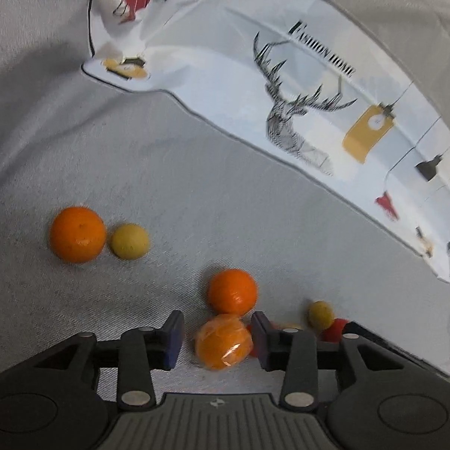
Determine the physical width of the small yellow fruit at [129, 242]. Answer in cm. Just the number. 2.9
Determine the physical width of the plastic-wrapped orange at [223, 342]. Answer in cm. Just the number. 4.0
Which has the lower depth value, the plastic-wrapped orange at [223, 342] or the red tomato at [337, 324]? plastic-wrapped orange
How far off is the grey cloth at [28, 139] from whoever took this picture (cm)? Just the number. 19.4
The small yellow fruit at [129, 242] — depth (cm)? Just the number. 18.9
